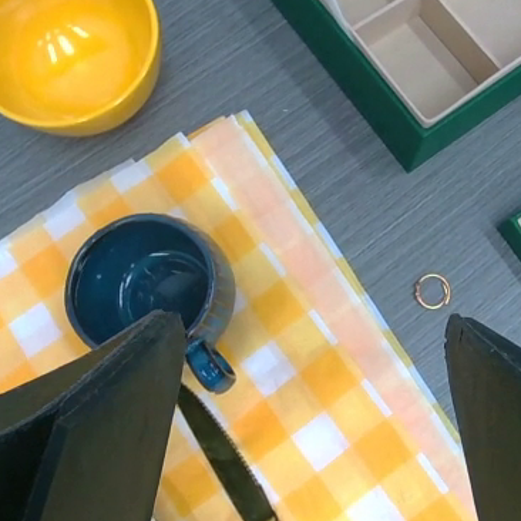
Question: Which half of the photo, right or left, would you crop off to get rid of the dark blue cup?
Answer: left

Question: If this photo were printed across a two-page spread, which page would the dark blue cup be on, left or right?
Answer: left

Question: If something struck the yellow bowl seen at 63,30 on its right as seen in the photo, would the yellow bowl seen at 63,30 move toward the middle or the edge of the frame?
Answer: the edge

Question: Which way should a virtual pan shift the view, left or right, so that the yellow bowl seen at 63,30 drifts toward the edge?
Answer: right

